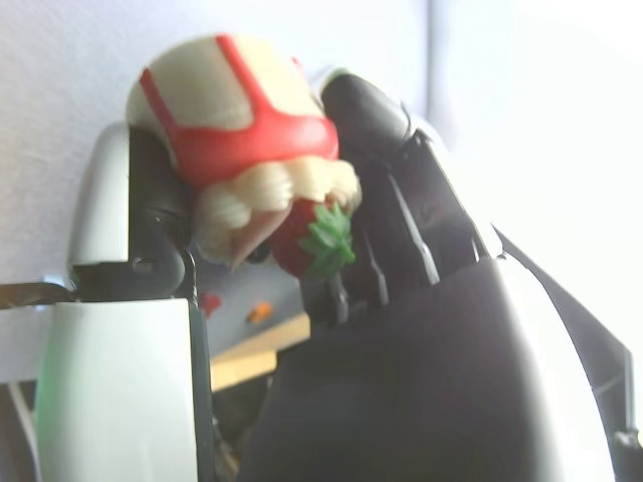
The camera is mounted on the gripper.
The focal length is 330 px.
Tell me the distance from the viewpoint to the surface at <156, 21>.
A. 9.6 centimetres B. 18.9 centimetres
B. 18.9 centimetres
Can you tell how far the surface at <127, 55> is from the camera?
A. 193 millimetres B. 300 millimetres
A. 193 millimetres
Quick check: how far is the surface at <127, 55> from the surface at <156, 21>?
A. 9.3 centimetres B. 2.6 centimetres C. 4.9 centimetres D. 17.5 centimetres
B. 2.6 centimetres
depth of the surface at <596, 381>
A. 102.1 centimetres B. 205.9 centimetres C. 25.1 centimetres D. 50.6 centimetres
D. 50.6 centimetres
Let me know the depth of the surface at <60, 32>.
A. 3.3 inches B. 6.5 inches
B. 6.5 inches
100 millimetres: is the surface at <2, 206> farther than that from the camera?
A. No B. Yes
B. Yes
